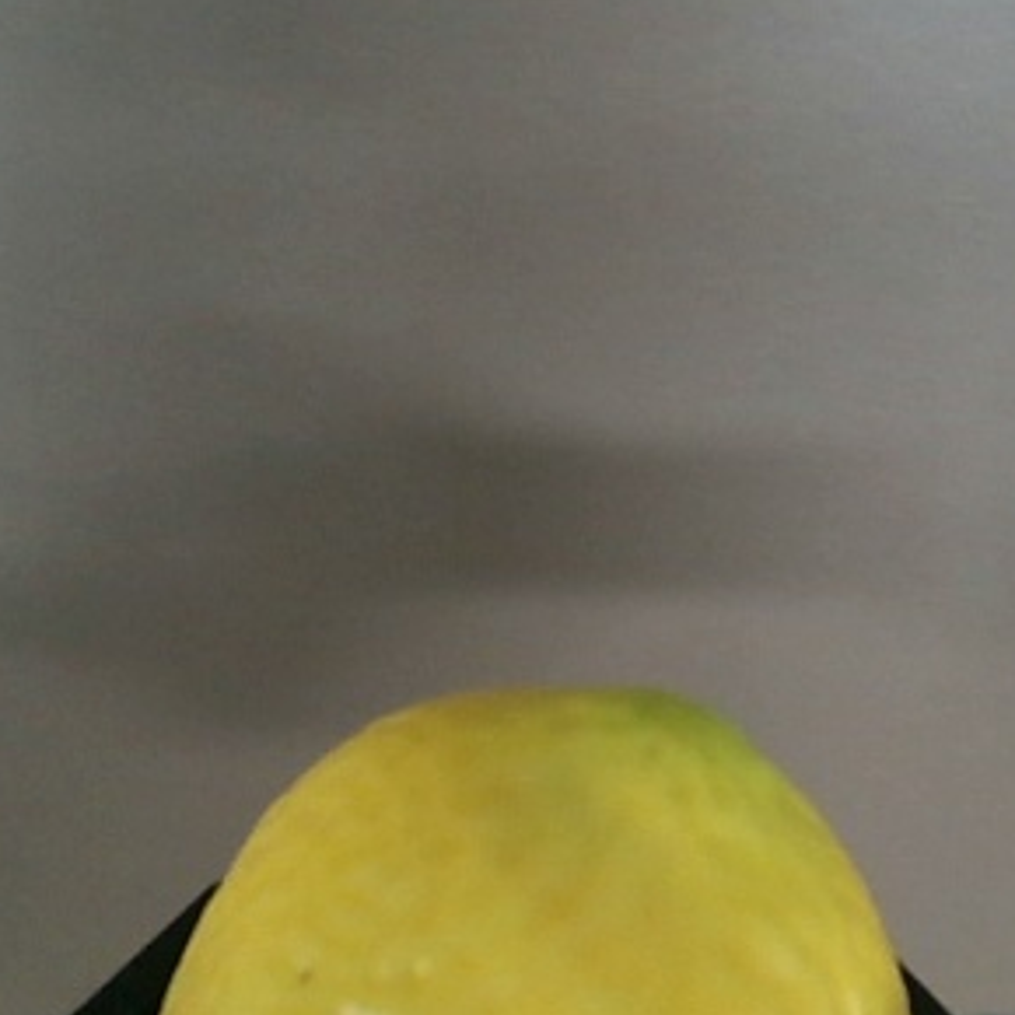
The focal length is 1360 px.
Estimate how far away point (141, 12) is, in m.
0.240
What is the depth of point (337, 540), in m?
0.273
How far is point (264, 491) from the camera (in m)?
0.270
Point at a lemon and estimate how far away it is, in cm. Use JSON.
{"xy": [540, 974], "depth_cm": 10.3}
